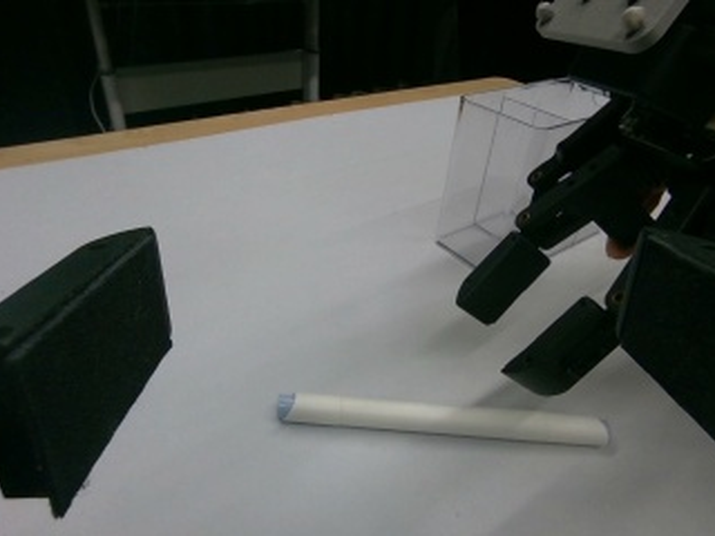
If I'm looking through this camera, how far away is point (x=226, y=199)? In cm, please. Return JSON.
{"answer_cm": 38}

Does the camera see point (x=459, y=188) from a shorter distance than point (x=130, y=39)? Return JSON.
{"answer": true}

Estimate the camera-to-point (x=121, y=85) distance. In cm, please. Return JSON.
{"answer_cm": 163}

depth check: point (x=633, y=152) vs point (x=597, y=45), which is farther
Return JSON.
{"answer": "point (x=633, y=152)"}

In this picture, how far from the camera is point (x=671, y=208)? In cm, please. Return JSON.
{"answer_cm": 16}

